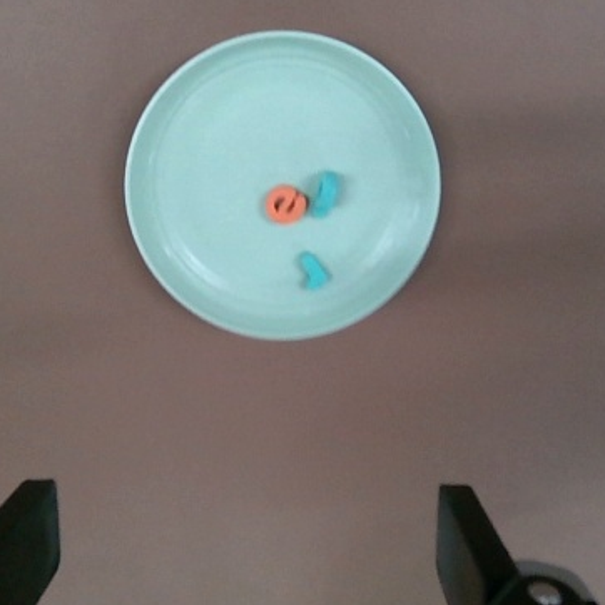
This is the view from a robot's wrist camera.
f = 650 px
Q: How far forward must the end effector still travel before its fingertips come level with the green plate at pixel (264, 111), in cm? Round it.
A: About 26 centimeters
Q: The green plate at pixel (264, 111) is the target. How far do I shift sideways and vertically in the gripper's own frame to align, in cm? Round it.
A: Left by 1 centimeter and up by 13 centimeters
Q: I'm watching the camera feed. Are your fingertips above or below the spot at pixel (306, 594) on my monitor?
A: Above
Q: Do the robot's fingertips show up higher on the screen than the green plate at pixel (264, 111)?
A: No
